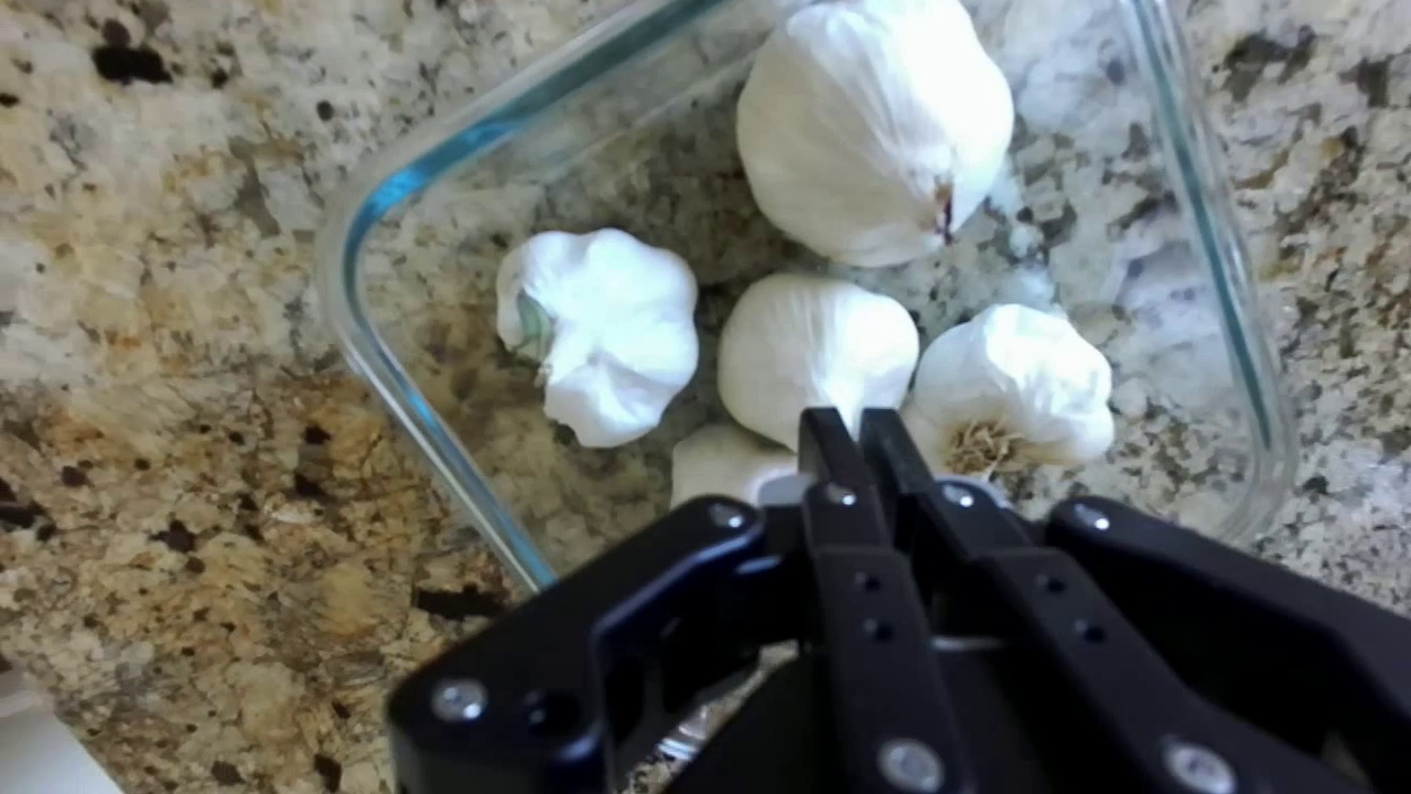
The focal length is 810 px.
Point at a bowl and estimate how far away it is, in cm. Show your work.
Position in the image: (590, 147)
Edges: (324, 311), (1243, 253)
Size in the image = √((1243 - 324)² + (311 - 253)²) = 921 px
Actual size ≈ 25.1 cm
Depth = focal length × actual size / size in the image = 810 × 25.1 / 921 = 22.1 cm
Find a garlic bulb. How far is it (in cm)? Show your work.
Position in the image: (820, 345)
Edges: (722, 328), (903, 397)
Size in the image = √((903 - 722)² + (397 - 328)²) = 194 px
Actual size ≈ 4.7 cm
Depth = focal length × actual size / size in the image = 810 × 4.7 / 194 = 19.6 cm
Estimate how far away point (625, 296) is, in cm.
17.7
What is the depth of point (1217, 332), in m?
0.228
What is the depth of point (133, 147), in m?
0.203
